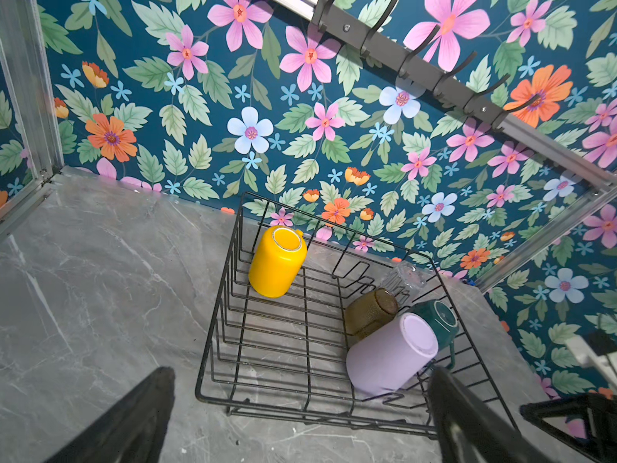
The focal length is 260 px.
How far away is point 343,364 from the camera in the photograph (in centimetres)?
45.2

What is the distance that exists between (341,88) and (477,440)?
51.0 centimetres

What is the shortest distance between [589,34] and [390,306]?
55.2cm

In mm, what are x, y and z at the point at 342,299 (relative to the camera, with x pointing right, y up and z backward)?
(72, -138, -556)

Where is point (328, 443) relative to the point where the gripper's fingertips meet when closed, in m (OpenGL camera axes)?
(0.031, -0.228, -0.268)

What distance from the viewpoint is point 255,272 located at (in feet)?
1.464

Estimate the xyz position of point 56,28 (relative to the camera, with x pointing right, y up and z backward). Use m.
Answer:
(-0.386, 0.291, -0.387)

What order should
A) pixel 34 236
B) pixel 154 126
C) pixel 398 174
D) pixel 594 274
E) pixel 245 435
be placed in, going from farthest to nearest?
pixel 594 274
pixel 398 174
pixel 154 126
pixel 34 236
pixel 245 435

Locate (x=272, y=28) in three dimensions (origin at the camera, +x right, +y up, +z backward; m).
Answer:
(-0.058, 0.304, -0.415)

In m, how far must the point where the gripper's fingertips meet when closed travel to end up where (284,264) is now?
0.319

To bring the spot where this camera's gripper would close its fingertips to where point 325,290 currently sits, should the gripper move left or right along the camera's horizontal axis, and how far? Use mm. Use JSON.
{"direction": "right", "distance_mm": 38}

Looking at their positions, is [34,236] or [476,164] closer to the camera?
[34,236]

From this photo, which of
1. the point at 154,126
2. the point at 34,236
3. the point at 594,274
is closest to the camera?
the point at 34,236

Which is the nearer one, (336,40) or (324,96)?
(336,40)

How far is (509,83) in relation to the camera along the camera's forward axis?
0.500 metres

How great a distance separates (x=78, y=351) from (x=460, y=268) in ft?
3.102

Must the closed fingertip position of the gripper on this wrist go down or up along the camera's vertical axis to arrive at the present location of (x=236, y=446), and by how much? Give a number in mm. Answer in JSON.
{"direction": "down", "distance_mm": 198}

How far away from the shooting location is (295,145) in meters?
0.542

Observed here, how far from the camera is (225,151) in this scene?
1.748 ft

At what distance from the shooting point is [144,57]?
0.421 meters

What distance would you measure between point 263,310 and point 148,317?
17.7 centimetres

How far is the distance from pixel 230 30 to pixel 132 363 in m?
0.478

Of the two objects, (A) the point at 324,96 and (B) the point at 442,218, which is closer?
(A) the point at 324,96

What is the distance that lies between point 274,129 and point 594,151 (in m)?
0.732

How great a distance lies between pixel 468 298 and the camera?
0.781m

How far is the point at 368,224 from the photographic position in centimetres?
69.7

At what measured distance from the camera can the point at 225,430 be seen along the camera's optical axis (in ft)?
1.052
